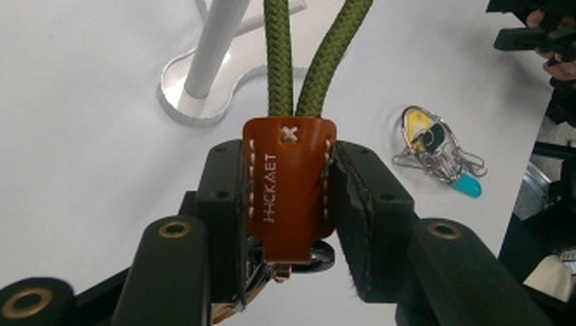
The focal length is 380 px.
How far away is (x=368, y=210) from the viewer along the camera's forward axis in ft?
0.25

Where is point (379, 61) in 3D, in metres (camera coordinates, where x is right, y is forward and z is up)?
(0.097, 0.415, 0.109)

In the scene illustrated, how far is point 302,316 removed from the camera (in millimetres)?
288

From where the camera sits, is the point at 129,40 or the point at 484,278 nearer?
the point at 484,278

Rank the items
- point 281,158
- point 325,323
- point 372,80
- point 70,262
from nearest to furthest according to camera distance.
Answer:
point 281,158 → point 70,262 → point 325,323 → point 372,80

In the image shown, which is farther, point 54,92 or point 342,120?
point 342,120

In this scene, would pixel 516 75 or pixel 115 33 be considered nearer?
pixel 115 33

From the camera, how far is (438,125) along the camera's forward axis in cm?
41.3

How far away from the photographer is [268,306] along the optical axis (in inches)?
10.97

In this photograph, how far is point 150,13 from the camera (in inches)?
12.45

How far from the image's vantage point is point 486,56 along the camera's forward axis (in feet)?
1.65

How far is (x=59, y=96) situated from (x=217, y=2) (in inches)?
5.56

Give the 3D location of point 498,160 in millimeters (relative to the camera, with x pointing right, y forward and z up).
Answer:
(242, 448, 3)

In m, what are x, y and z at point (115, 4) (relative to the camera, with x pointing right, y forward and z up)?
(-0.142, 0.305, 0.130)

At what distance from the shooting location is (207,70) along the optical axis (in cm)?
26.5

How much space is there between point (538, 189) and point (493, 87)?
1.15 metres

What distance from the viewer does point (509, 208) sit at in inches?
16.89

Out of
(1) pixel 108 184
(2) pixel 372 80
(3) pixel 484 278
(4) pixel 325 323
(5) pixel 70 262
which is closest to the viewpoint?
(3) pixel 484 278

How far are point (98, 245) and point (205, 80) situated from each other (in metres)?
0.14

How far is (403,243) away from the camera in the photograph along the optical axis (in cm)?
7.8

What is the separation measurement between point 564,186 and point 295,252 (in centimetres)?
56.1

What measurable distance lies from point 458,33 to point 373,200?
1.614ft

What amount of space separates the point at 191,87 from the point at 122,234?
11.9 cm
